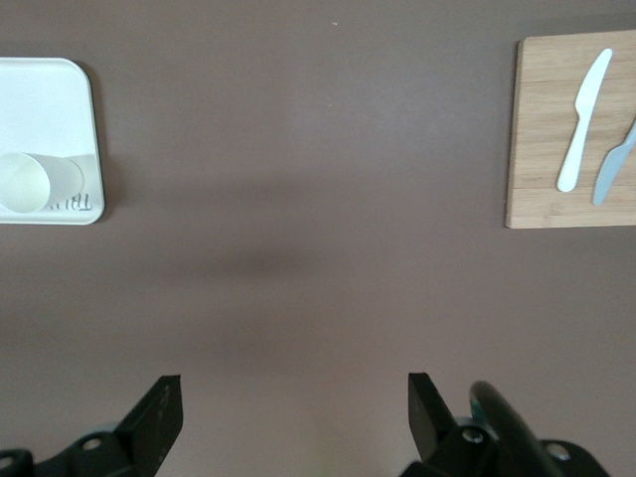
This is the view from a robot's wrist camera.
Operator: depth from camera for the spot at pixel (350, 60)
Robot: 49.0 centimetres
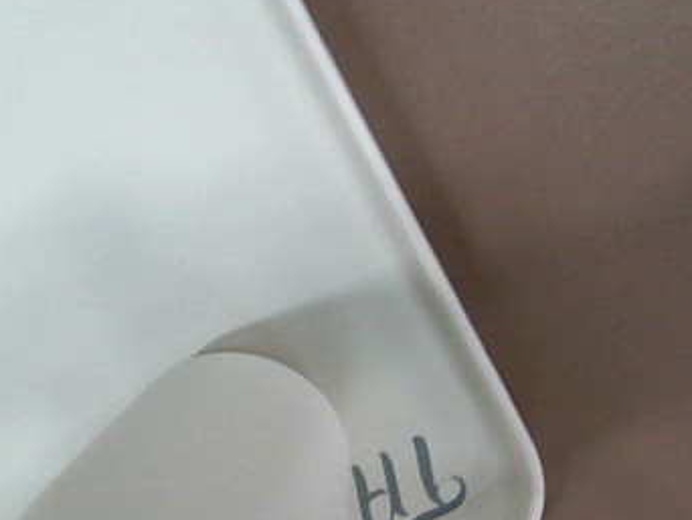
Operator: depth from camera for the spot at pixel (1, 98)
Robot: 20.2 centimetres
